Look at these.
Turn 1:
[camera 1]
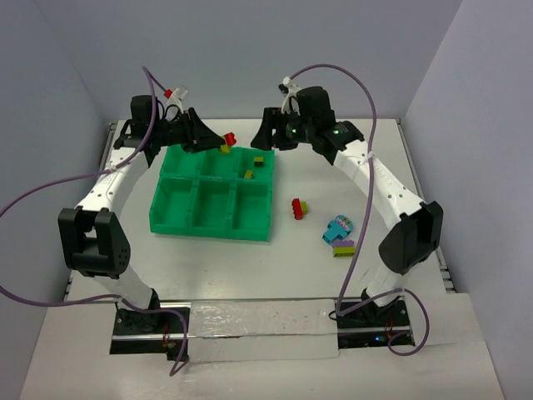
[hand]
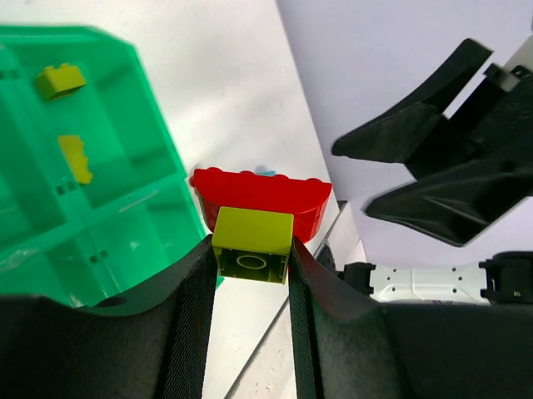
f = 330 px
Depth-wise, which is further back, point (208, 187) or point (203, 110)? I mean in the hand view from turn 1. Point (203, 110).
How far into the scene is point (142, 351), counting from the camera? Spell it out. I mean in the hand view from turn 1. Six centimetres.
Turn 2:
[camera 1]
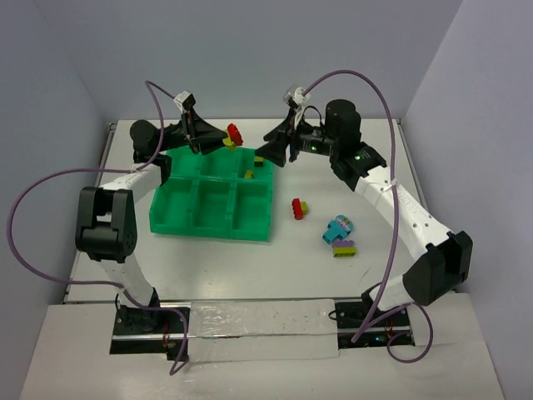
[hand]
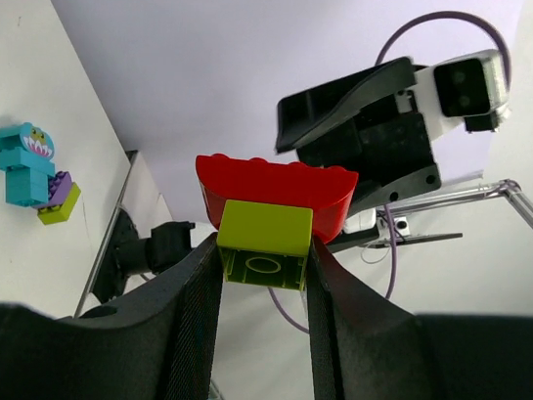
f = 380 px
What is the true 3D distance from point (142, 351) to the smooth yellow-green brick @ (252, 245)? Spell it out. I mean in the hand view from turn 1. Seven centimetres.
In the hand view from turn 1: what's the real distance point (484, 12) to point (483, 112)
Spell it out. Fifty-one centimetres.
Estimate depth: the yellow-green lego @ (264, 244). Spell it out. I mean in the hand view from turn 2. Thirteen centimetres.
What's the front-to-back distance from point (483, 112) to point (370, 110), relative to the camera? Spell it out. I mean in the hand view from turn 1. Fifty-four centimetres.
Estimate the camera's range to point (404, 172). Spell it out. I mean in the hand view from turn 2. Twenty-eight centimetres.
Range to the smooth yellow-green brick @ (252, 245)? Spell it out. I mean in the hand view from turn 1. Thirteen centimetres.
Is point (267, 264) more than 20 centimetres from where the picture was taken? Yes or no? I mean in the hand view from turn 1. No.
